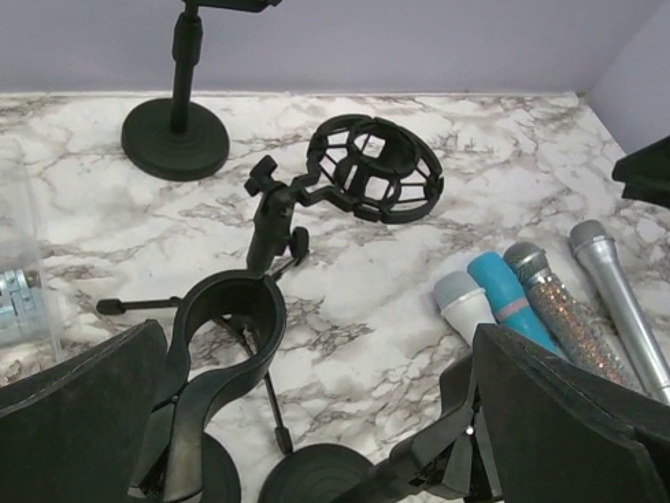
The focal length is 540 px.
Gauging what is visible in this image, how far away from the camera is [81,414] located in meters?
0.10

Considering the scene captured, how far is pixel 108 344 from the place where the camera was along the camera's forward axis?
0.404 ft

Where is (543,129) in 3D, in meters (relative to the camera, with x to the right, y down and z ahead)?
(0.318, -0.186, 0.817)

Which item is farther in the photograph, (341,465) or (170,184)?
(170,184)

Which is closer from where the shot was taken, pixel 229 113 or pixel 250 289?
pixel 250 289

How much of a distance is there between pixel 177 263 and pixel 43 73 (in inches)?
9.95

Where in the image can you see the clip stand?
[222, 336]

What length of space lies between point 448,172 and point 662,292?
1.057ft

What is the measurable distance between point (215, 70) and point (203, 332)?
322mm

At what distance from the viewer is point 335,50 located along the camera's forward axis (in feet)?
2.18

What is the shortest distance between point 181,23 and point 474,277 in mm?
375

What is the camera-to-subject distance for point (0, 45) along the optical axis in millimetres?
519

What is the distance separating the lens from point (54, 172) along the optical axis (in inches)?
20.32

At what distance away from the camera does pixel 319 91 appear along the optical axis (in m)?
0.71

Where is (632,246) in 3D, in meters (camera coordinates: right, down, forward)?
(0.407, -0.007, 0.722)

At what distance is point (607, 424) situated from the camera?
0.253 feet

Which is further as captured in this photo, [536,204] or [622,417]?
[536,204]

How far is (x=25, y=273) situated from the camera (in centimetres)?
44.8
